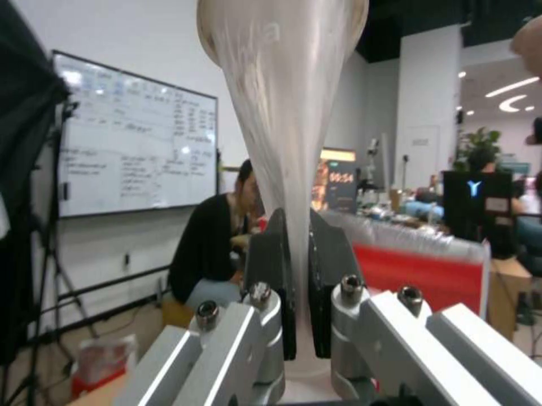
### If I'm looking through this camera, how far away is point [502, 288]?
The camera sees point [502, 288] at a depth of 1.28m.

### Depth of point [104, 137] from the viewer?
Along the camera's viewing axis, point [104, 137] is 2.09m out.

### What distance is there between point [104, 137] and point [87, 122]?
The Euclidean distance from point [104, 137] to point [87, 122] measures 0.13m.

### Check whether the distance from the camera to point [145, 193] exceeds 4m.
No.

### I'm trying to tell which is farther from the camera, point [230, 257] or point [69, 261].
Depth comparison of point [230, 257] and point [69, 261]: the farther is point [69, 261].

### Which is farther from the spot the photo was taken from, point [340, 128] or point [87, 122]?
Of point [340, 128] and point [87, 122], the more distant from the viewpoint is point [340, 128].

